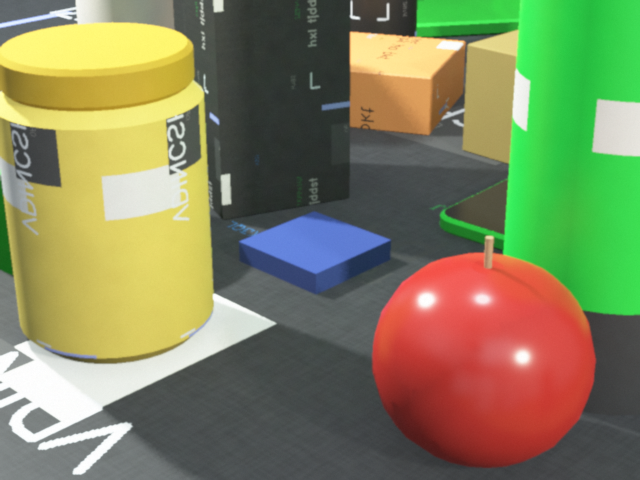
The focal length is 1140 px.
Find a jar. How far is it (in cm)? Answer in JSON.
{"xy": [106, 190], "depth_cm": 40.1}
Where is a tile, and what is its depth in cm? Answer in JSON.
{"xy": [315, 252], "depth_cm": 50.5}
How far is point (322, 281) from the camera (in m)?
0.490
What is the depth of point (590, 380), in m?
0.358
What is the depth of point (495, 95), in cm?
62.5
